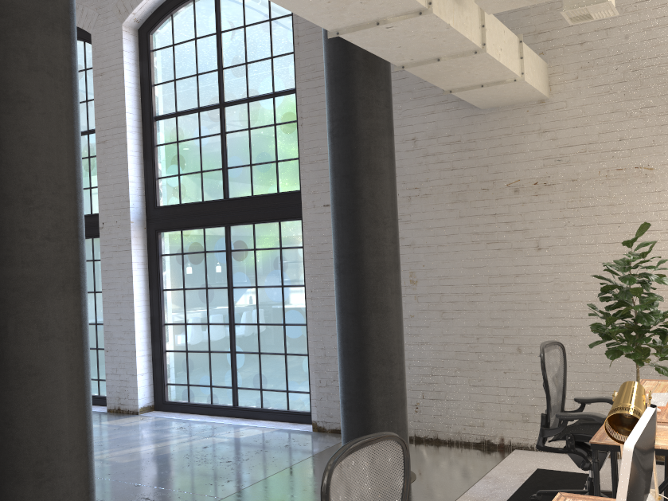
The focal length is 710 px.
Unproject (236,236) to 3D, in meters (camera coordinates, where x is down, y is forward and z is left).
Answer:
(-0.16, 8.12, 1.13)

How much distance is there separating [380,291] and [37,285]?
302cm

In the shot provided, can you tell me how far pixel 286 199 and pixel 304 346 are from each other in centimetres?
160

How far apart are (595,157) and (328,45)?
236 centimetres

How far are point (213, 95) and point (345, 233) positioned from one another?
3.67 m

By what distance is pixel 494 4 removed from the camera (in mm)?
3974

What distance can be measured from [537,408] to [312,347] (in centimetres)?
230

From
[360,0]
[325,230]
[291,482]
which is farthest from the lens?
[325,230]

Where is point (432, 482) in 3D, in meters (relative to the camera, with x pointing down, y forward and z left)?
(1.76, 5.36, -0.75)

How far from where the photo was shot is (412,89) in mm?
6646

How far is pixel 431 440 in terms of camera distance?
656 cm

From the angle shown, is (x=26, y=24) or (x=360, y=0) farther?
(x=360, y=0)

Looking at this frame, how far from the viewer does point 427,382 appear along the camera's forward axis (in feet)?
21.6

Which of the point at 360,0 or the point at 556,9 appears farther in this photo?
the point at 556,9

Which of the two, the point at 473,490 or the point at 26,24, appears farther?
the point at 473,490

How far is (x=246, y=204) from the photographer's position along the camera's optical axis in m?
7.96

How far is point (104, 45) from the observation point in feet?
28.7

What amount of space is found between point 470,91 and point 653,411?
12.9 ft

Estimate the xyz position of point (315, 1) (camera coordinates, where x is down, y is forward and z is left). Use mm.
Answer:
(-1245, 3534, 92)

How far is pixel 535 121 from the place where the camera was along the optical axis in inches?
239

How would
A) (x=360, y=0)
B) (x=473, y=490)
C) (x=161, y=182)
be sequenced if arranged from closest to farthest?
(x=360, y=0)
(x=473, y=490)
(x=161, y=182)

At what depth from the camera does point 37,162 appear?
2.73 m

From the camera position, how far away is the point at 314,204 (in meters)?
7.20
